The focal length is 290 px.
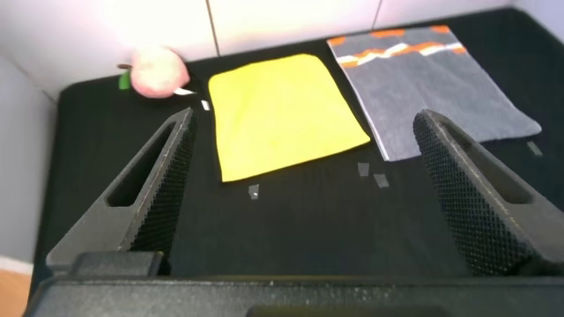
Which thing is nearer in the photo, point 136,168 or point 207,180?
point 136,168

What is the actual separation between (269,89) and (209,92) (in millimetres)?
132

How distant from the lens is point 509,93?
659mm

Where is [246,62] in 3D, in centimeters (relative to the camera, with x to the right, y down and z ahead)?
(-7.1, -22.4, 66.8)

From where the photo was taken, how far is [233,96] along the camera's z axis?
0.617 metres

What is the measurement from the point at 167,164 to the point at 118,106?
0.622m

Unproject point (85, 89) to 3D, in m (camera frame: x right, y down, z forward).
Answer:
(-0.434, -0.155, 0.641)

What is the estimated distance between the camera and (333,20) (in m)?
0.665

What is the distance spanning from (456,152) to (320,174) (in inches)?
17.41

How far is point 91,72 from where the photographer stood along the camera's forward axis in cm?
61.9

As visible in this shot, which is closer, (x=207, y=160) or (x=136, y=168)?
(x=136, y=168)

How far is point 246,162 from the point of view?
53.8cm

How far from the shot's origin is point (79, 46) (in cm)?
56.6

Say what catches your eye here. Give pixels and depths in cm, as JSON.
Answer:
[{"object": "grey towel", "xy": [433, 84], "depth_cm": 66.2}, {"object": "yellow towel", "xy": [282, 111], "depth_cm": 60.4}]

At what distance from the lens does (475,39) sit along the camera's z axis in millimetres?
761

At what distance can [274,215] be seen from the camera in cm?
48.6

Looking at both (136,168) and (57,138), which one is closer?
(136,168)

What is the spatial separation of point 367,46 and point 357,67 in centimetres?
8.2
